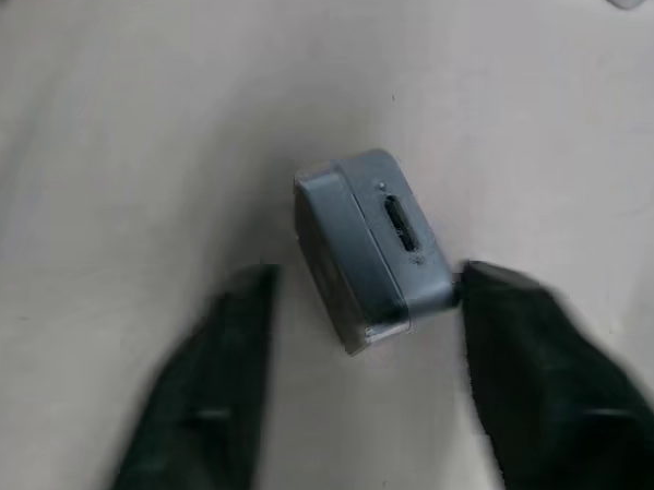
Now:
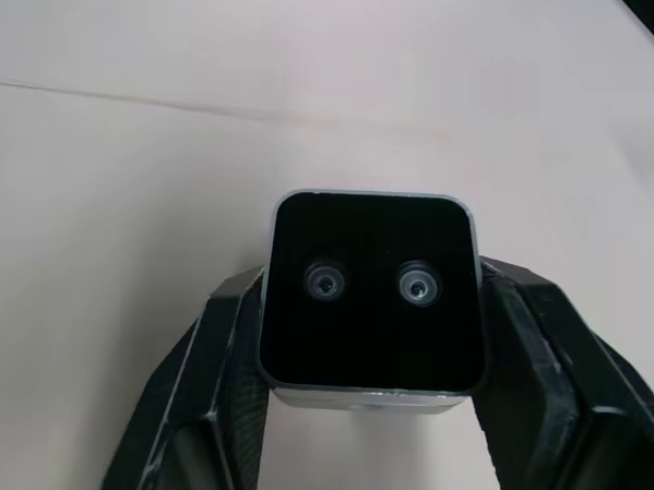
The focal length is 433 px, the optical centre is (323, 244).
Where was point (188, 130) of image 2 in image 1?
out of view
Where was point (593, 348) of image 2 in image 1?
on the gripper
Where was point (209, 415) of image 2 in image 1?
on the gripper
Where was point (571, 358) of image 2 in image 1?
on the gripper
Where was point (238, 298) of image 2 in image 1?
on the gripper
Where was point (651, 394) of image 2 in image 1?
on the gripper
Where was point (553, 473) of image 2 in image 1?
on the gripper
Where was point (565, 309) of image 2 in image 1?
on the gripper
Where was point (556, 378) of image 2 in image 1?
on the gripper
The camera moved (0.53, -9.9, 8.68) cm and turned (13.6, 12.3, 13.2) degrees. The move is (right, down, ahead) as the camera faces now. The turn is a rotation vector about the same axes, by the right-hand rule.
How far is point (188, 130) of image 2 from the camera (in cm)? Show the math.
Match in image 1: out of view, so can't triangulate
Depth: about 17.5 cm
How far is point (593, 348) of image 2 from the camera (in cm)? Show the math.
Match in image 1: it moves with the camera, so can't triangulate
Depth: about 6.2 cm
